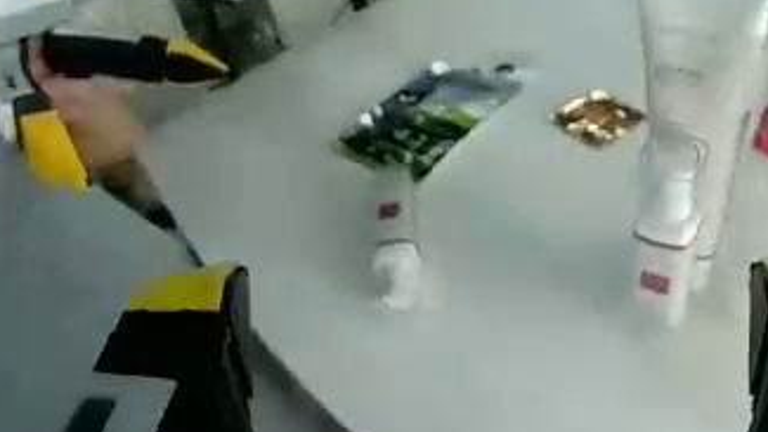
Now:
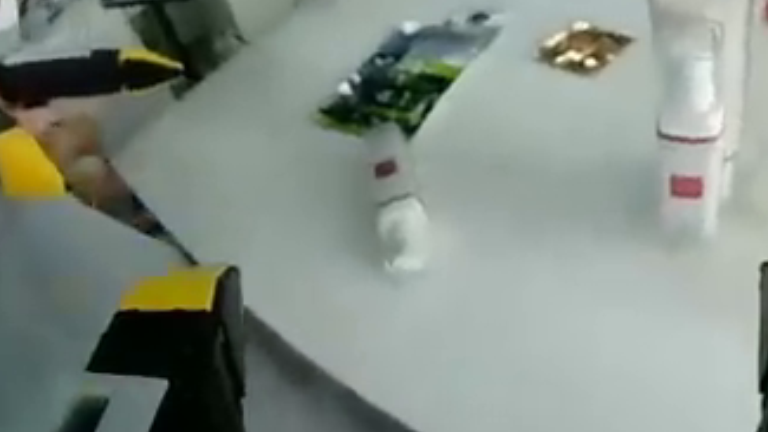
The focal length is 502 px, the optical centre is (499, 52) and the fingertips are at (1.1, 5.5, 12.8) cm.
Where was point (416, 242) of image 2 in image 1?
[406, 284]
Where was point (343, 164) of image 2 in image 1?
[353, 195]
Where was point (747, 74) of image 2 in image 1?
[731, 186]
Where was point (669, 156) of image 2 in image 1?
[643, 254]
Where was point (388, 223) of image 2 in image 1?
[383, 262]
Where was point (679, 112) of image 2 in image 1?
[655, 219]
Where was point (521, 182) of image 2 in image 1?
[513, 244]
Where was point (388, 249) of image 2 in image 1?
[379, 286]
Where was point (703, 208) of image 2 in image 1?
[669, 304]
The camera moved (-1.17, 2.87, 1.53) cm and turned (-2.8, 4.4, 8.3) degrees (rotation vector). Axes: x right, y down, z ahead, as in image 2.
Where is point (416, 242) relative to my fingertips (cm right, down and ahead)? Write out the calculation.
Same point in image 1: (406, 284)
Lens distortion: too large to triangulate
Depth by eye ≈ 25.8 cm
Right of the camera ≈ -4.6 cm
Down from the camera ≈ 10.4 cm
From the fingertips = (right, down, depth) − fingertips = (-4.6, 10.4, 25.8) − (1.1, 5.5, 12.8) = (-5.7, 4.9, 13.0) cm
If I closed now, would that point be between the fingertips? no
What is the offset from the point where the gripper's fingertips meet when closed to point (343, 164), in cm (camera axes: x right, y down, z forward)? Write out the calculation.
Same point in image 1: (353, 195)
Lens distortion: too large to triangulate
Depth by eye ≈ 36.1 cm
Right of the camera ≈ -11.8 cm
Down from the camera ≈ 8.5 cm
From the fingertips = (right, down, depth) − fingertips = (-11.8, 8.5, 36.1) − (1.1, 5.5, 12.8) = (-12.9, 3.0, 23.3) cm
If I closed now, would that point be between the fingertips? no
